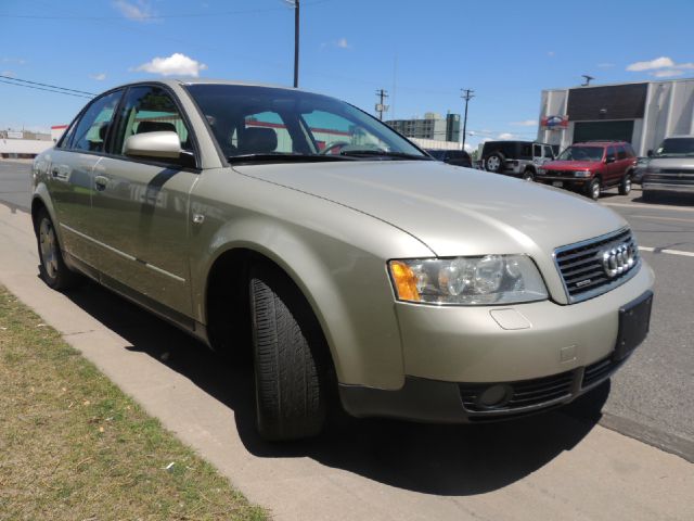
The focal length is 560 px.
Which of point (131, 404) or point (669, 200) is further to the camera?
point (669, 200)

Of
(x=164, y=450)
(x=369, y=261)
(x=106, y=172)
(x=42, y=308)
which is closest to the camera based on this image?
(x=369, y=261)

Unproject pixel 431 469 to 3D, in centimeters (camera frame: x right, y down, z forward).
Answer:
(36, 89, 237)

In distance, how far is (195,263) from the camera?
2637 millimetres

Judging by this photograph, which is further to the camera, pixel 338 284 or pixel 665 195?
pixel 665 195

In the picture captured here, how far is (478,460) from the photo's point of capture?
2.44m

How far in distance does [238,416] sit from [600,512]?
1.66m

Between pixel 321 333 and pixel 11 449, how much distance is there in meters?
1.41

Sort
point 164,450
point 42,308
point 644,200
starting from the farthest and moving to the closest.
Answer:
point 644,200 → point 42,308 → point 164,450

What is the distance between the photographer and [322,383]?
2.27 meters

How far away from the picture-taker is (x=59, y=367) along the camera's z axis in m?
3.21

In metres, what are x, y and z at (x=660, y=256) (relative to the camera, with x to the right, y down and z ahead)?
(3.96, -0.05, 7.06)

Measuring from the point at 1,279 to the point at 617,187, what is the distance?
19223 mm

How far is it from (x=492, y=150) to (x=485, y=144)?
0.47 meters

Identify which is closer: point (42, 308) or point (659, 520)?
point (659, 520)

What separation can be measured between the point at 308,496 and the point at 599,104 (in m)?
41.3

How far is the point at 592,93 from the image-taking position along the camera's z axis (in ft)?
126

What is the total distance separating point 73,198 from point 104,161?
0.57 metres

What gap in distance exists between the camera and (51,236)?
4.69 meters

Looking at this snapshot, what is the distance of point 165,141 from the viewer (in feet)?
8.89

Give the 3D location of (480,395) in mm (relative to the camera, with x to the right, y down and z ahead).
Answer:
(466, 470, 1947)

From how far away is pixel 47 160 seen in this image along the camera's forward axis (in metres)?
4.61

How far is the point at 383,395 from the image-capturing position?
2.04 meters
